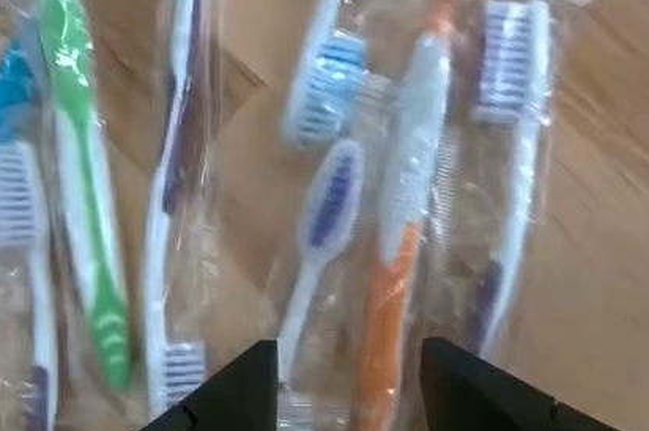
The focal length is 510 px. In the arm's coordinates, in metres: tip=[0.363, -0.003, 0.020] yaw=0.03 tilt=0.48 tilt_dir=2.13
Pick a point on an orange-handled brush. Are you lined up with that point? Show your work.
Orange-handled brush: pixel (391, 326)
Where the gripper would land: (372, 345)
Gap right in the image ≈ 0.005 m
Gap up in the image ≈ 0.005 m
Image right, in the arm's axes = (cos(yaw), sin(yaw)) = (cos(0.03), sin(0.03)) = (1.000, 0.030)
Image up, in the arm's axes = (-sin(yaw), cos(yaw)) = (-0.030, 1.000)
Move = gap right × image right + gap up × image up = 0.005 × (1.000, 0.030) + 0.005 × (-0.030, 1.000) = (0.005, 0.005) m
New position = tip + move = (0.363, -0.003) + (0.005, 0.005) = (0.368, 0.002) m
Distance to move = √(0.005² + 0.005²) = 0.007 m
Lined up (within 0.02 m)? 0.007 < 0.02, so yes
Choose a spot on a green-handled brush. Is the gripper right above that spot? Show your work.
Green-handled brush: pixel (87, 206)
Where the gripper would land: (372, 345)
Gap right in the image ≈ -0.077 m
Gap up in the image ≈ 0.037 m
Image right, in the arm's axes = (cos(yaw), sin(yaw)) = (cos(0.03), sin(0.03)) = (1.000, 0.030)
Image up, in the arm's axes = (-sin(yaw), cos(yaw)) = (-0.030, 1.000)
Move = gap right × image right + gap up × image up = -0.077 × (1.000, 0.030) + 0.037 × (-0.030, 1.000) = (-0.078, 0.035) m
New position = tip + move = (0.363, -0.003) + (-0.078, 0.035) = (0.285, 0.032) m
Distance to move = √((-0.078)² + 0.035²) = 0.085 m
Lined up (within 0.02 m)? 0.085 ≥ 0.02, so no
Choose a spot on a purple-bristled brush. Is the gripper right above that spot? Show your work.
Purple-bristled brush: pixel (322, 222)
Where the gripper would land: (372, 345)
Gap right in the image ≈ -0.012 m
Gap up in the image ≈ 0.031 m
Image right, in the arm's axes = (cos(yaw), sin(yaw)) = (cos(0.03), sin(0.03)) = (1.000, 0.030)
Image up, in the arm's axes = (-sin(yaw), cos(yaw)) = (-0.030, 1.000)
Move = gap right × image right + gap up × image up = -0.012 × (1.000, 0.030) + 0.031 × (-0.030, 1.000) = (-0.013, 0.031) m
New position = tip + move = (0.363, -0.003) + (-0.013, 0.031) = (0.350, 0.028) m
Distance to move = √((-0.013)² + 0.031²) = 0.034 m
Lined up (within 0.02 m)? 0.034 ≥ 0.02, so no
